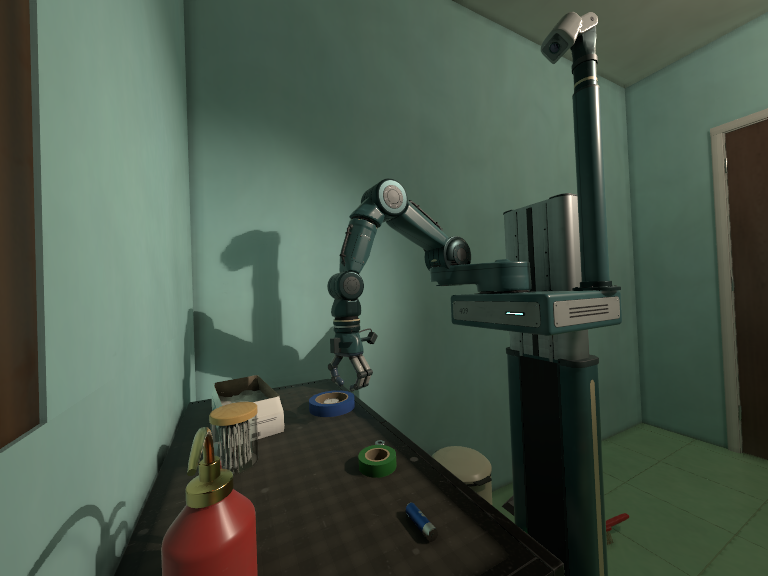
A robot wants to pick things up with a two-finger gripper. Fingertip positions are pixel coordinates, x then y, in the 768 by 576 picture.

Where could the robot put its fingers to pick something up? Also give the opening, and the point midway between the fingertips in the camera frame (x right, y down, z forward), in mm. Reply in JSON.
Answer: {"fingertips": [[352, 465], [402, 462]], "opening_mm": 82, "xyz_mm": [-11, 289, 489]}

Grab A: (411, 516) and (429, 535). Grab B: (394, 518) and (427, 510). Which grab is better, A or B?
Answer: B

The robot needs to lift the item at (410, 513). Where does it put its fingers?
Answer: [[408, 531], [431, 519]]

